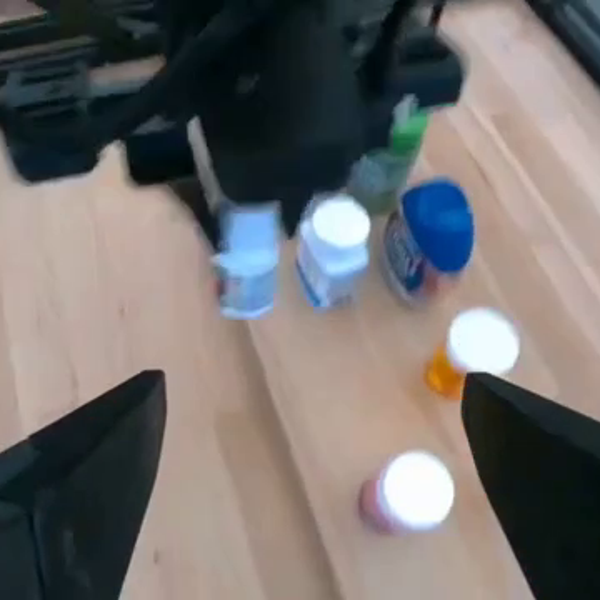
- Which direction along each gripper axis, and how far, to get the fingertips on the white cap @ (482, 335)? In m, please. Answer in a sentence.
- Using the gripper's own axes, the move from the fingertips to the white cap @ (482, 335) is 0.125 meters right, 0.089 meters down and 0.221 meters forward.
